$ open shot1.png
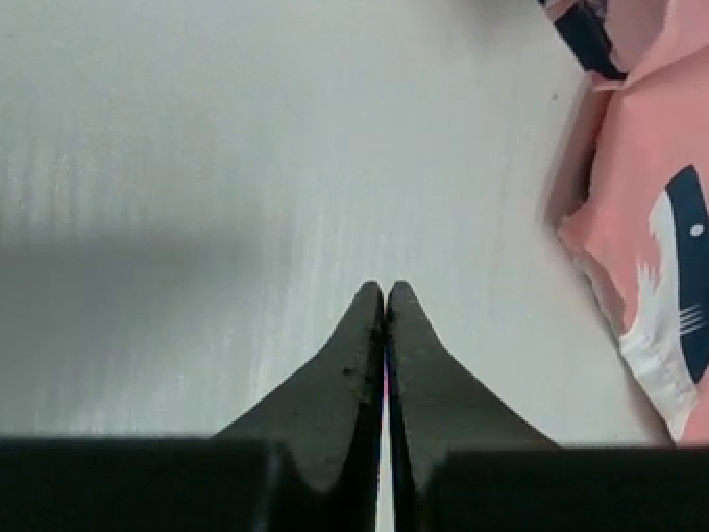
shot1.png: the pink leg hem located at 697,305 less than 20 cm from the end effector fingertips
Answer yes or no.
Yes
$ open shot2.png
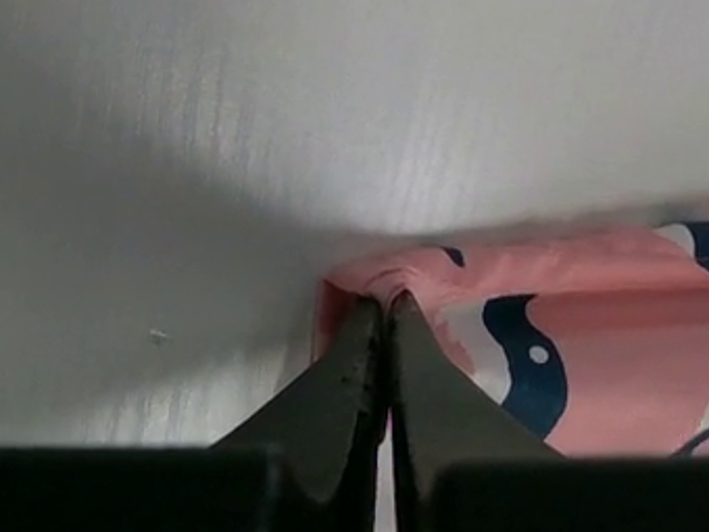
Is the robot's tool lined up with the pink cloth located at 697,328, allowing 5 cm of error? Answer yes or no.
No
